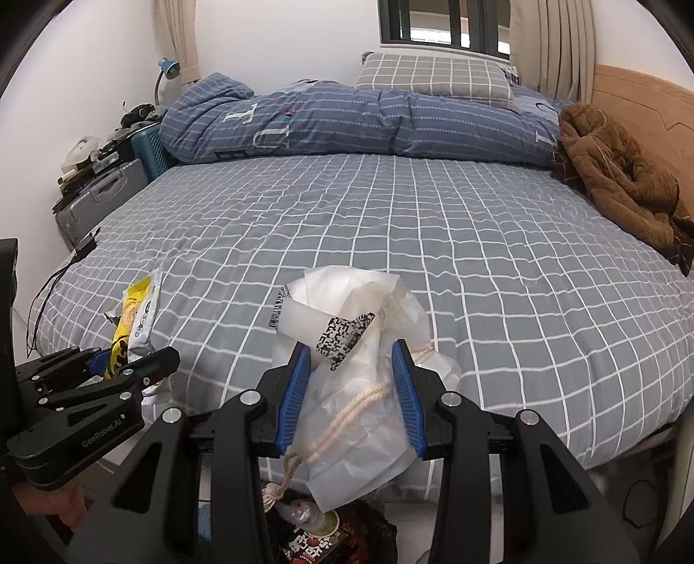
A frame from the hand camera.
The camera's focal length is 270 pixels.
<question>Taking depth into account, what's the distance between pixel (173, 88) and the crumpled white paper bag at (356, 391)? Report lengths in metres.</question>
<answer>Close to 1.684 meters.</answer>
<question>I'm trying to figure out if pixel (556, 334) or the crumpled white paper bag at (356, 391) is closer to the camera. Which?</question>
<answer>The crumpled white paper bag at (356, 391).</answer>
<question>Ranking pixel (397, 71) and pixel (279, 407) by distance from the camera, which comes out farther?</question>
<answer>Pixel (397, 71) sits farther back.</answer>
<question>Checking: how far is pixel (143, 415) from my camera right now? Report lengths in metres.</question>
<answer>0.204 meters, roughly.</answer>
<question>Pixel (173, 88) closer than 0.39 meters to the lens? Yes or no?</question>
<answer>No</answer>
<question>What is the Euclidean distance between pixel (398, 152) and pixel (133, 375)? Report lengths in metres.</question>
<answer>They're about 0.863 meters apart.</answer>
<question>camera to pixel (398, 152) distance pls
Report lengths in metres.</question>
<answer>Pixel (398, 152) sits about 0.778 meters away.</answer>
